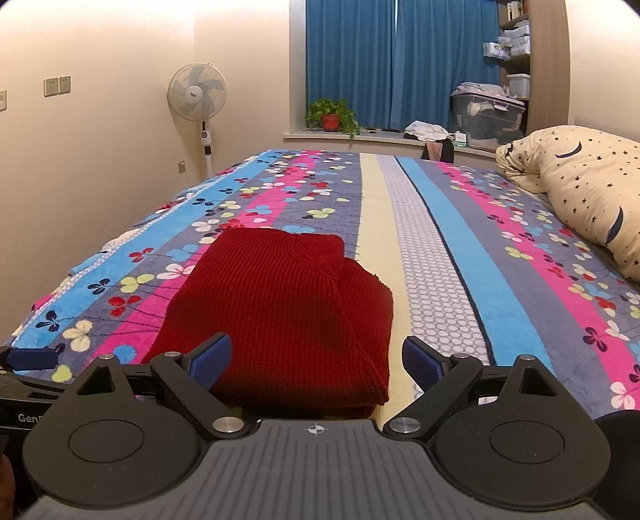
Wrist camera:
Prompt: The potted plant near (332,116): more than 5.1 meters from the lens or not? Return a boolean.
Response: false

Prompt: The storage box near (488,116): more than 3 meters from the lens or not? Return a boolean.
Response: false

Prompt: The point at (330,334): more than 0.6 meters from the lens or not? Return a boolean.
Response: false

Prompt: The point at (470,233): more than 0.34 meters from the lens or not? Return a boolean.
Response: true

